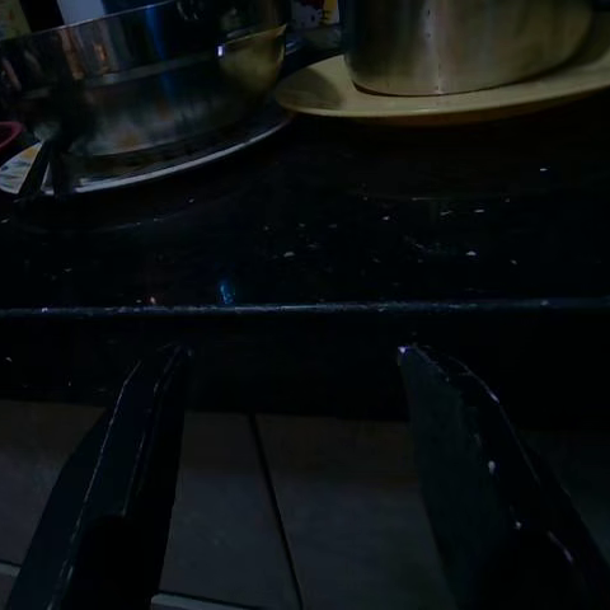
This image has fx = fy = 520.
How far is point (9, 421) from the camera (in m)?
0.259
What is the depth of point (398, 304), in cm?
15.5
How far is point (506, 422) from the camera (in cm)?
7.6
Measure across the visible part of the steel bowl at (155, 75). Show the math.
True size ≈ 14.8 cm
Opposite edges: (15, 110), (283, 44)
Size in the image = √((283 − 15)² + (110 − 44)²) = 276 px
